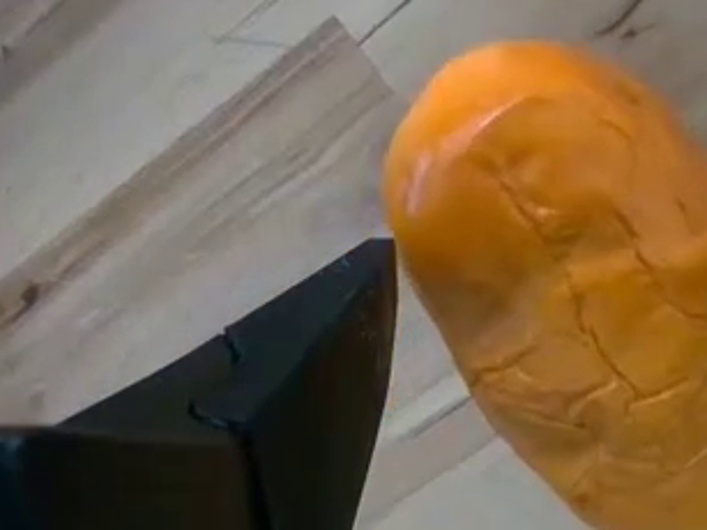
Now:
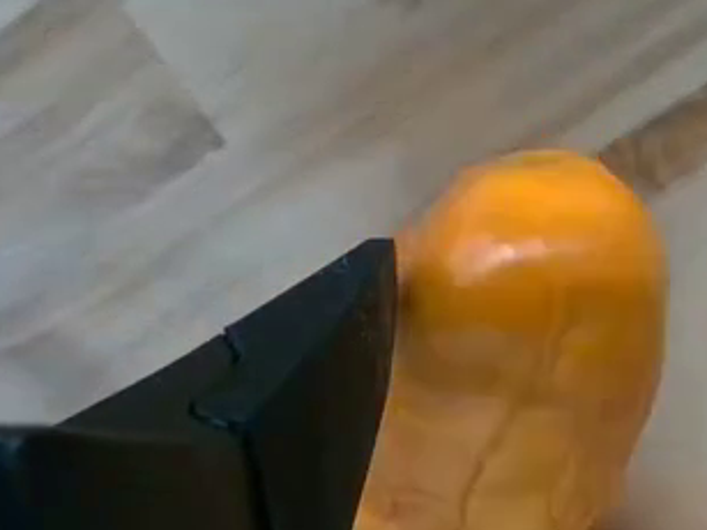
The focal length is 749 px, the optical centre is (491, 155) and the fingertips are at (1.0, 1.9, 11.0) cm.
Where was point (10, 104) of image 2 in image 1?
[262, 142]
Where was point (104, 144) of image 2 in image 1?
[340, 177]
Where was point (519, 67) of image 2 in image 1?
out of view
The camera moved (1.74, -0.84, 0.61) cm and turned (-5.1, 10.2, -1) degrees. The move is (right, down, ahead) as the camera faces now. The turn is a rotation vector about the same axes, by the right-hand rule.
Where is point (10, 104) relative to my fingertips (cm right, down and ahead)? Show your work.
In image 1: (262, 142)
Lens distortion: small
Without the rotation = (262, 142) rotated by (5.1, -10.2, 1) degrees = (105, 66)
Parallax in x = 105 - 10 = 95 px
Pixels from centre = 105 - 491 = -386 px
Depth = (focal length * move right - pixels from centre * move ahead) / parallax = (749 * 1.74 - (-386) * 0.61) / 95 = (1303.26 - (-235.46)) / 95 = 1538.72 / 95 = 16.2 cm
Right of the camera = (x - centre x) * depth / focal length = (10 - 491) * 16.2 / 749 = -10.4 cm
Down from the camera = (y - centre y) * depth / focal length = (104 - 155) * 16.2 / 749 = -1.1 cm
Offset = (right, down, depth) - fingertips = (-10.4, -1.1, 16.2) - (1.0, 1.9, 11.0) = (-11.4, -3.0, 5.2) cm
Is that point where the fingertips would close? no
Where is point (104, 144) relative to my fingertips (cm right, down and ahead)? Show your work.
In image 1: (340, 177)
Lens distortion: small
Without the rotation = (340, 177) rotated by (5.1, -10.2, 1) degrees = (194, 105)
Parallax in x = 194 - 104 = 90 px
Pixels from centre = 194 - 491 = -297 px
Depth = (focal length * move right - pixels from centre * move ahead) / parallax = (749 * 1.74 - (-297) * 0.61) / 90 = (1303.26 - (-181.17)) / 90 = 1484.43 / 90 = 16.5 cm
Right of the camera = (x - centre x) * depth / focal length = (104 - 491) * 16.5 / 749 = -8.5 cm
Down from the camera = (y - centre y) * depth / focal length = (144 - 155) * 16.5 / 749 = -0.2 cm
Offset = (right, down, depth) - fingertips = (-8.5, -0.2, 16.5) - (1.0, 1.9, 11.0) = (-9.5, -2.1, 5.5) cm
Is that point where the fingertips would close? no
